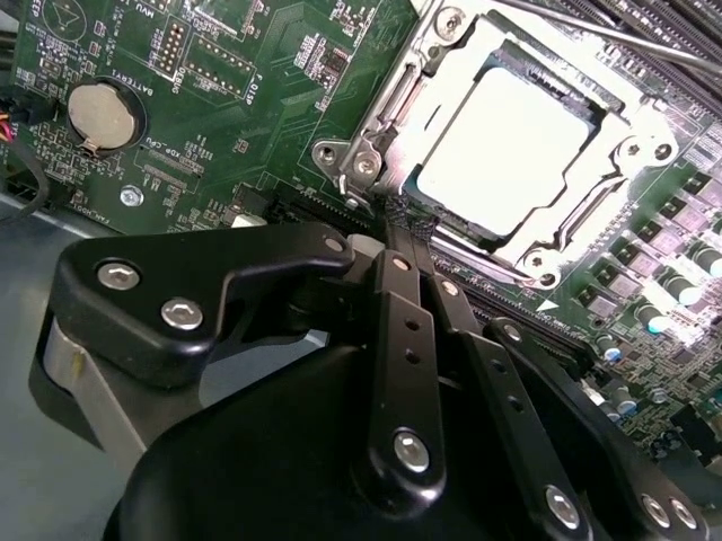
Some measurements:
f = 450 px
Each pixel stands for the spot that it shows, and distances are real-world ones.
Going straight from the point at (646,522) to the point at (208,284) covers 8.5cm.
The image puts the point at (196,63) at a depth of 13.4cm.
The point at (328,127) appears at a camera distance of 14.2cm.
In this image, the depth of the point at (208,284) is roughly 8.1cm.
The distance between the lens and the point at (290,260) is 10.0cm.
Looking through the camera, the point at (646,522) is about 7.2cm away.
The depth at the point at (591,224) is 15.4cm.
